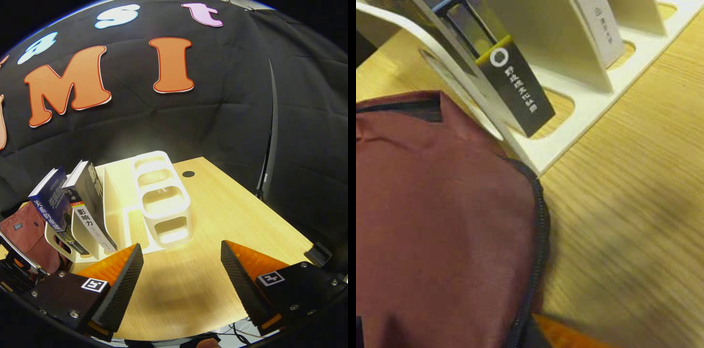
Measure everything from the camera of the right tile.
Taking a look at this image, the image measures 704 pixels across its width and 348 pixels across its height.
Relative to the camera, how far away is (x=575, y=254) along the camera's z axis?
0.639 ft

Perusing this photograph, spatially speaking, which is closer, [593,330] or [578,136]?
[593,330]

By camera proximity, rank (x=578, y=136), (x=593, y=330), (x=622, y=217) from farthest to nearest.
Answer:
(x=578, y=136) → (x=622, y=217) → (x=593, y=330)

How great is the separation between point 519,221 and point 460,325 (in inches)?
2.77

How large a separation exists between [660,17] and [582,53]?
0.310 ft

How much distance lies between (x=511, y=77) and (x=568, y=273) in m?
0.145

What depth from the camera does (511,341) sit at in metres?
0.146

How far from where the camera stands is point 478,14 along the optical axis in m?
0.178

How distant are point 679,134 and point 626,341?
0.491 feet

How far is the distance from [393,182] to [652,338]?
19.9 centimetres

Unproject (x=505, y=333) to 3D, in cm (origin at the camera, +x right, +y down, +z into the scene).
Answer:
(-0.7, 8.9, 14.7)

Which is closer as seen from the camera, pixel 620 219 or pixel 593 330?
pixel 593 330

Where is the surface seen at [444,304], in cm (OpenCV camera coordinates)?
(-4.2, 8.0, 16.1)

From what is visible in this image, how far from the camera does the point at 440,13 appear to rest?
6.48 inches

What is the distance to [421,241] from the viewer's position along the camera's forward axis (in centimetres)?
18.7

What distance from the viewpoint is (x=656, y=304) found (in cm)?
16.4

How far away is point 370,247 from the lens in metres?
0.198

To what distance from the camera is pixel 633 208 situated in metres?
0.200

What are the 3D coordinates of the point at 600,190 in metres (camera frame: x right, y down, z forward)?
(0.046, 0.011, 0.213)

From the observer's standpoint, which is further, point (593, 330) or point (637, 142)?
point (637, 142)

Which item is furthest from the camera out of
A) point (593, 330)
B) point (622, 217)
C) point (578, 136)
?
point (578, 136)

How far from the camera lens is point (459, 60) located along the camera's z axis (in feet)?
0.620

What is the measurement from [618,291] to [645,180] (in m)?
0.078
